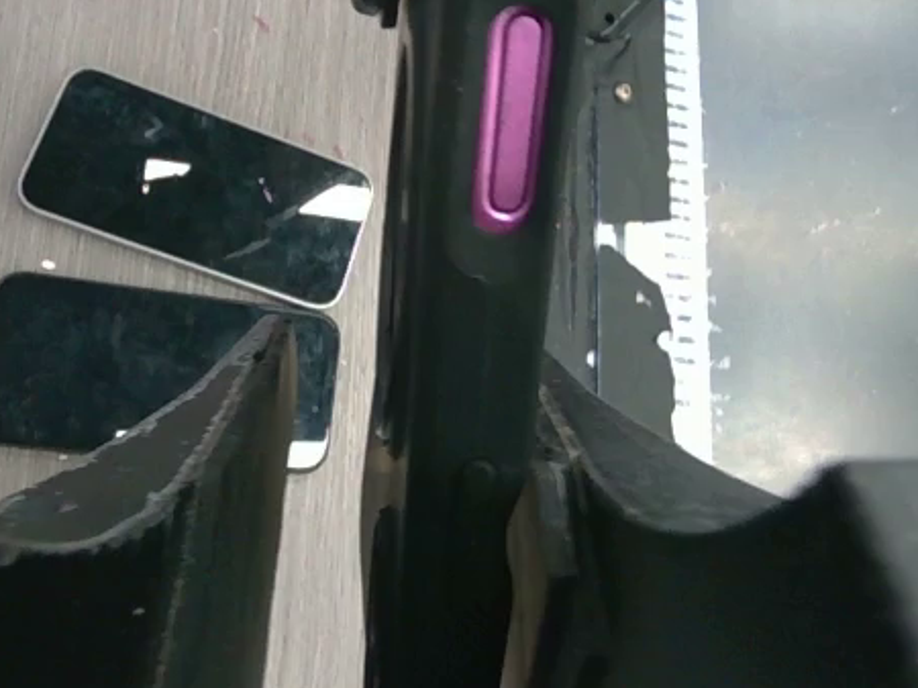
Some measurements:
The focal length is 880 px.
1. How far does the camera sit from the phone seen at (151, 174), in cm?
39.2
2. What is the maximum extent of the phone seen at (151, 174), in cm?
14.7
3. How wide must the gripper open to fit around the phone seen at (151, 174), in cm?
6.8
